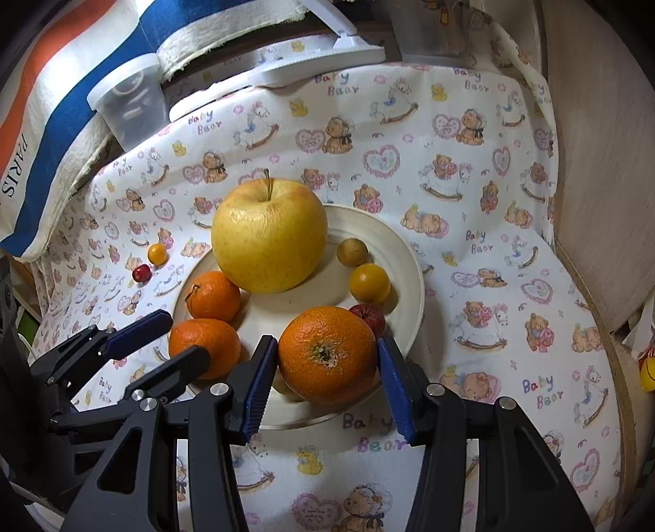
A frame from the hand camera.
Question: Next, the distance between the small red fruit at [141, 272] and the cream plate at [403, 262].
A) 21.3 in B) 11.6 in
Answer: B

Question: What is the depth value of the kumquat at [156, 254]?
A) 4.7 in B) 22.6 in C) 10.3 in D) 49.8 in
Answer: C

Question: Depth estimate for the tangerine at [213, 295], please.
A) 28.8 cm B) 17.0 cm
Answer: B

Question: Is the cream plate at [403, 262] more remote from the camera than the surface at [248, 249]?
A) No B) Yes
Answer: B

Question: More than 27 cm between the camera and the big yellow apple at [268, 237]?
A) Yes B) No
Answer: B

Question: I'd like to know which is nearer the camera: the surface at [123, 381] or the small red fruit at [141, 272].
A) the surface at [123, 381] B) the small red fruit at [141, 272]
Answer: A

